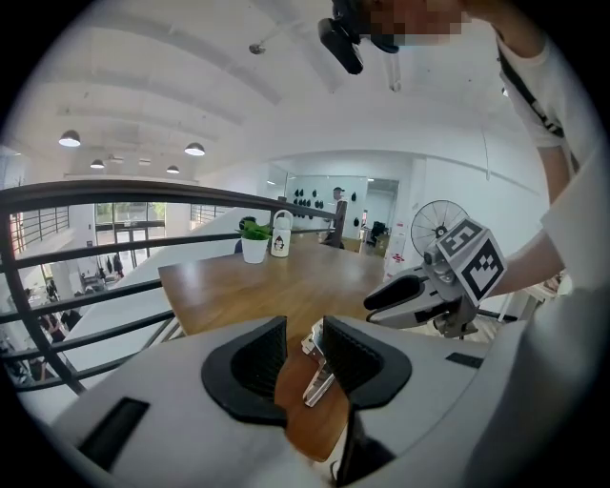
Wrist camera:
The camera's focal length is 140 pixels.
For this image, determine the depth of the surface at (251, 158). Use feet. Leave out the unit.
10.9
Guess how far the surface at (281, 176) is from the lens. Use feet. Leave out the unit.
15.0
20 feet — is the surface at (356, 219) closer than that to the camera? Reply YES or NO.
YES
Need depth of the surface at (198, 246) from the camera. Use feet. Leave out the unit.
2.1
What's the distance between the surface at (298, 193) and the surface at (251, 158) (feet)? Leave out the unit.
6.5
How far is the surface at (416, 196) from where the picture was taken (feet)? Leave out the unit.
6.9
